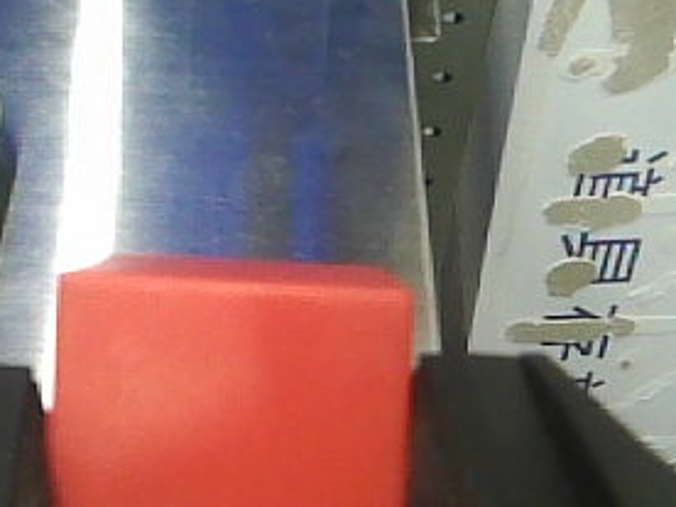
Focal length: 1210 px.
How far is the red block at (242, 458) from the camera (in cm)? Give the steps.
Real size ≈ 3.2 cm
Edge pixels: (51, 451), (406, 464)
Apparent size = √((406 − 51)² + (464 − 451)²) = 355 px
Distance = focal length × real size / apparent size = 1210 × 3.2 / 355 = 10.9 cm
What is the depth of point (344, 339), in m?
0.107
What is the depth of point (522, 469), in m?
0.099
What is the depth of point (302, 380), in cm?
10.8
